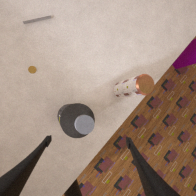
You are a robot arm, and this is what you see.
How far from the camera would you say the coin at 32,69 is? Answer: Looks like 15.3 in.
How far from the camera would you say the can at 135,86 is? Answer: Looks like 13.6 in.
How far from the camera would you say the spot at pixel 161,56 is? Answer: Looks like 21.0 in.
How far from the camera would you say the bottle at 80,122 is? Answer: Looks like 8.6 in.
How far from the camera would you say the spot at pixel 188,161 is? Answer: Looks like 59.9 in.
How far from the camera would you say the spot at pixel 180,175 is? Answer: Looks like 58.4 in.
